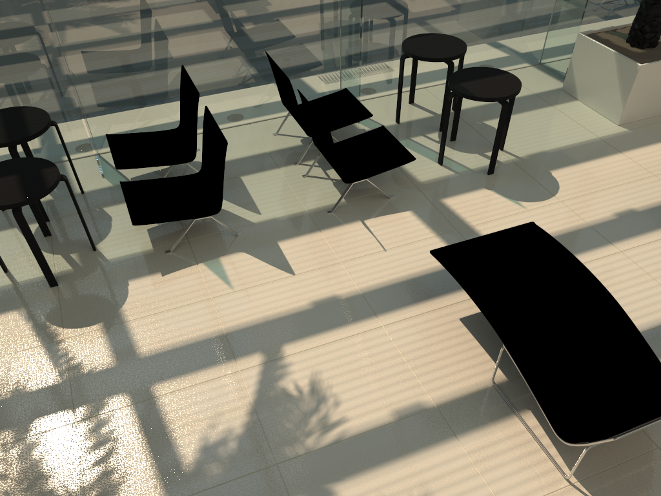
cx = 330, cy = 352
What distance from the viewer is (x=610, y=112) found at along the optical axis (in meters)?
6.33

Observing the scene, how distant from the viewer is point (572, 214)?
205 inches

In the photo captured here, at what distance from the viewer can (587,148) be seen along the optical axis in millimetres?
5971

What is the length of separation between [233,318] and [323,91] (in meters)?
3.55

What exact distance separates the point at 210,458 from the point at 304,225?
8.17ft

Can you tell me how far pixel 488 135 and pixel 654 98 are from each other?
1889 mm

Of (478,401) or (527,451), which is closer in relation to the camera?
(527,451)

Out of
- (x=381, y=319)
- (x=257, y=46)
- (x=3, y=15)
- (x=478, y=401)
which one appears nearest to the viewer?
(x=478, y=401)

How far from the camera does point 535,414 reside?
3.73 m

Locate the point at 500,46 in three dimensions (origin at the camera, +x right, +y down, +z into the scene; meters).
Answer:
(2.11, -3.80, 6.98)

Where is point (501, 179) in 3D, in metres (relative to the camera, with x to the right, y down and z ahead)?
(1.70, -1.72, 5.60)

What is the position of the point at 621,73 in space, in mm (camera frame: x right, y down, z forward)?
(3130, -3000, 6044)

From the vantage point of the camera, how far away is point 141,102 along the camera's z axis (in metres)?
5.83

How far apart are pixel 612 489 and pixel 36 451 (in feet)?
11.8

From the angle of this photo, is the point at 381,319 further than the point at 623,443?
Yes

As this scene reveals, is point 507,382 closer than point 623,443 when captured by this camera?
No

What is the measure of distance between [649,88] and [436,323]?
4129mm

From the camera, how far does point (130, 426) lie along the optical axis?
12.2ft

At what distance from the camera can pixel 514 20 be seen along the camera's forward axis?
22.4 feet

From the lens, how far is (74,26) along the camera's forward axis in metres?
5.15

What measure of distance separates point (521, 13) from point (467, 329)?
4.82m

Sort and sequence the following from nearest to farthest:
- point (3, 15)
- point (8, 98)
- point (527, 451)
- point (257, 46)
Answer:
point (527, 451) < point (3, 15) < point (8, 98) < point (257, 46)

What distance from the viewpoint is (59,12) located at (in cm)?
503
